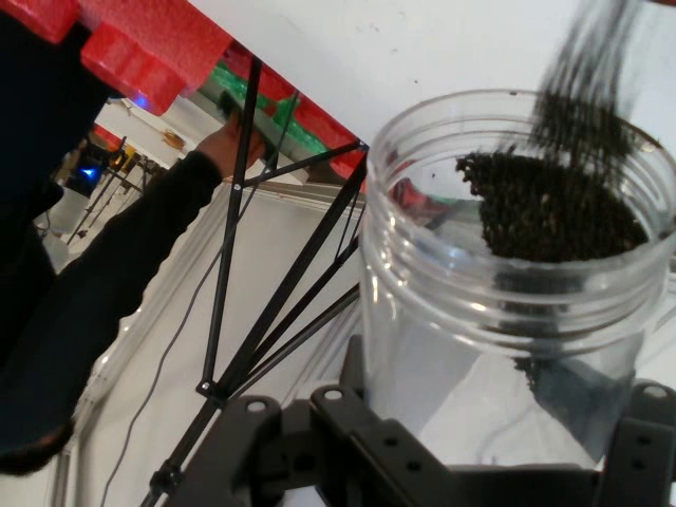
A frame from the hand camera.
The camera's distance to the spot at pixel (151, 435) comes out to 235 cm.
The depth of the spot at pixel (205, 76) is 82 cm.
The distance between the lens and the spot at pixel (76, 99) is 88 cm.
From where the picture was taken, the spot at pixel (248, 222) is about 225 cm away.
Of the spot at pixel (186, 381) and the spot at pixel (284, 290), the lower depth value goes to the spot at pixel (284, 290).
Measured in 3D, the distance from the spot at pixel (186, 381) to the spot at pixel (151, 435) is 26 cm.
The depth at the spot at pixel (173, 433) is 213 cm.
